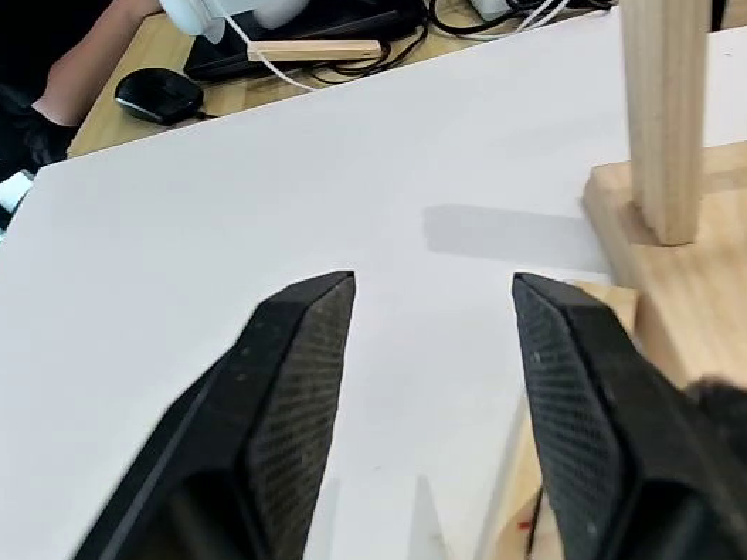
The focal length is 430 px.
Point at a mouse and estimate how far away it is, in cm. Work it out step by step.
Position in the image: (156, 94)
Opposite edges: (118, 85), (200, 105)
Size in pixels = √((200 - 118)² + (105 - 85)²) = 84 px
True size ≈ 9.2 cm
Depth = focal length × true size / size in pixels = 430 × 9.2 / 84 = 47.1 cm
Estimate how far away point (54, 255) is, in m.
0.33
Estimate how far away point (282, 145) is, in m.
0.37
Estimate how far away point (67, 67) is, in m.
0.69
